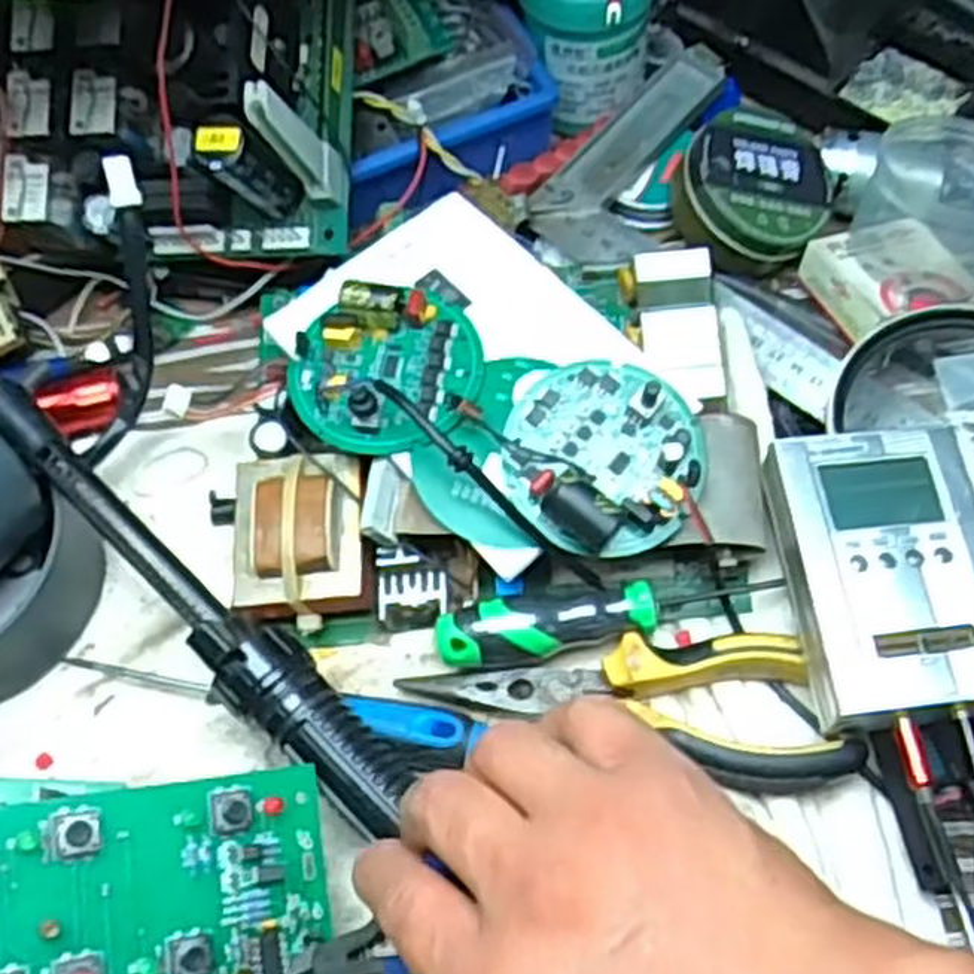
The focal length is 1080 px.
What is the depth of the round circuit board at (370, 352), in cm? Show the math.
Edges: (286, 369), (484, 369)
Physical size across the view ≈ 7.3 cm
Size in the image = 484 − 286 = 198 px
Depth = focal length × physical size / size in the image = 1080 × 7.3 / 198 = 39.8 cm
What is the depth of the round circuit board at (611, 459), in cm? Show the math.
Edges: (492, 438), (702, 438)
Physical size across the view ≈ 7.4 cm
Size in the image = 702 − 492 = 210 px
Depth = focal length × physical size / size in the image = 1080 × 7.4 / 210 = 38.1 cm
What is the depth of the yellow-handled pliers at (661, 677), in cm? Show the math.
Edges: (397, 683), (807, 683)
Physical size across the view ≈ 14.1 cm
Size in the image = 807 − 397 = 410 px
Depth = focal length × physical size / size in the image = 1080 × 14.1 / 410 = 37.1 cm
